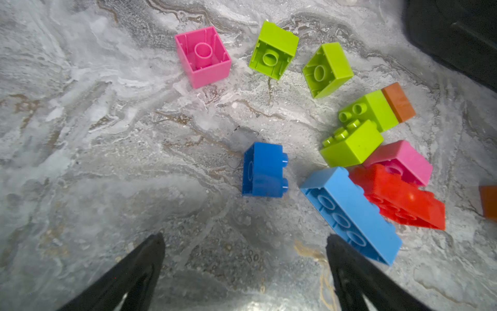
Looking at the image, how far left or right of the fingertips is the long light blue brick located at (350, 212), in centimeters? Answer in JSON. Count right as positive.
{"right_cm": 6.9}
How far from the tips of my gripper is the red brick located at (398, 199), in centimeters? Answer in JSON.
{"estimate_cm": 11.6}
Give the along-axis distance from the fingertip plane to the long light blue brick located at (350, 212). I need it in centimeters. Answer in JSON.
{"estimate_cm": 2.1}
